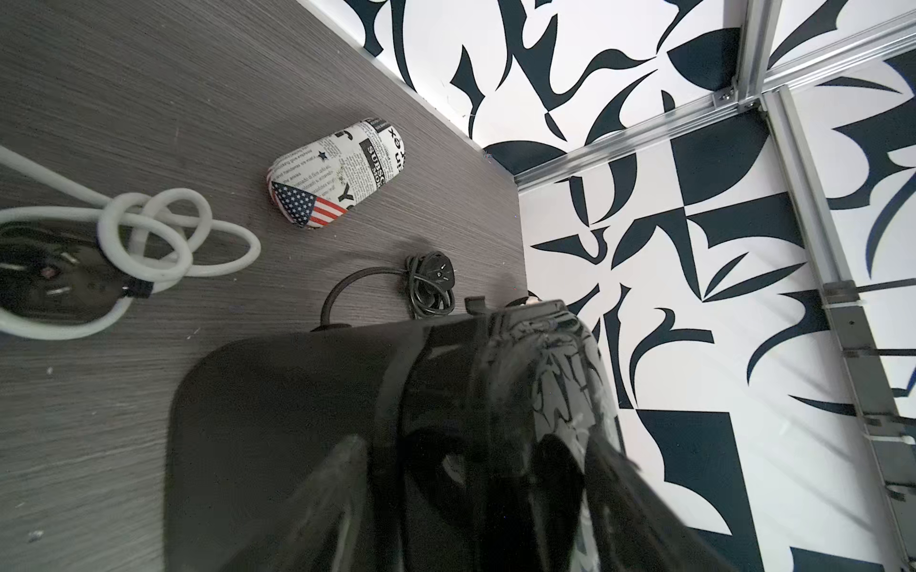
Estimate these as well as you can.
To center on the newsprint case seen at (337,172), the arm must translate left.
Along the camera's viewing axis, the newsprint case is 28.3 cm out.
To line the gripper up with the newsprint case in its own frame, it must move 3.6 cm up.
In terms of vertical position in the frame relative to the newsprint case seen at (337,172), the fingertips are further down.
